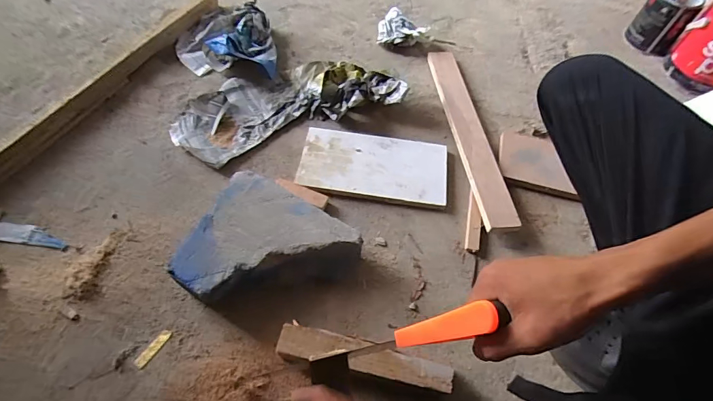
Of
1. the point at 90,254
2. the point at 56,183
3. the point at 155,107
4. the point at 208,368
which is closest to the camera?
the point at 208,368

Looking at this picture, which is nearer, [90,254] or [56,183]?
[90,254]

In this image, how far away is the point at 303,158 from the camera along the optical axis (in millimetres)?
734

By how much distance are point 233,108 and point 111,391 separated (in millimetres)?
525

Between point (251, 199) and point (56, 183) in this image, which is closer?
point (251, 199)

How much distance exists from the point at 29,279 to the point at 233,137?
39.2cm

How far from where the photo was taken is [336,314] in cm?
60.5

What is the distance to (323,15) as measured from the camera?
3.175ft

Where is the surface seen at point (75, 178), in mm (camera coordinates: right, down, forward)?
(-498, -39, 696)

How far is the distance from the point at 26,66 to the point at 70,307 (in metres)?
0.572

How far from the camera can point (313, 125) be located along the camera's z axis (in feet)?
2.596

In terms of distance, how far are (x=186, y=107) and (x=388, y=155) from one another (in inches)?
16.29

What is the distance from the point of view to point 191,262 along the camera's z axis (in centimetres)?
55.8

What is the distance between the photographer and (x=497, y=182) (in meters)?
0.707

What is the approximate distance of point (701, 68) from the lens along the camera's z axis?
86.8 cm

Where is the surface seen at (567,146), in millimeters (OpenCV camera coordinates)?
(261, -67, 486)

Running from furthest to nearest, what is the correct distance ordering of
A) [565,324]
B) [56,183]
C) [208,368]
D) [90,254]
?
1. [56,183]
2. [90,254]
3. [208,368]
4. [565,324]

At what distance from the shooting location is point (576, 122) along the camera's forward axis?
474 millimetres

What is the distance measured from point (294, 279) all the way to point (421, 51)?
24.53 inches

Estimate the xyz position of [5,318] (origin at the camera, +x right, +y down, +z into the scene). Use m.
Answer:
(-0.510, 0.172, 0.571)

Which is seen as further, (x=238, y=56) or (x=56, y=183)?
(x=238, y=56)

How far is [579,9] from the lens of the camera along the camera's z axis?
41.29 inches

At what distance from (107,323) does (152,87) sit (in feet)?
1.583
